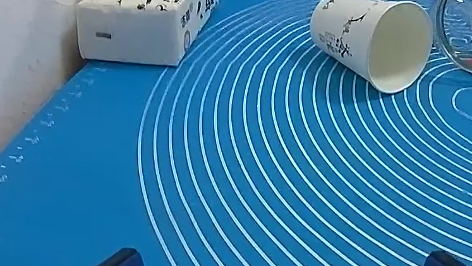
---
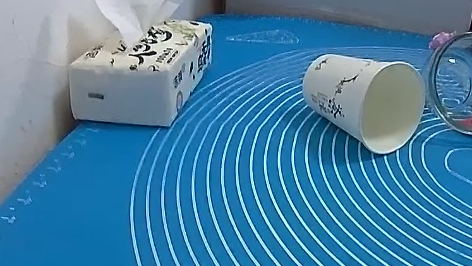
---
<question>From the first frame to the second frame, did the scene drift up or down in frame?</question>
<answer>Down</answer>
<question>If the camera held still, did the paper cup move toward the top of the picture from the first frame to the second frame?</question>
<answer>No</answer>
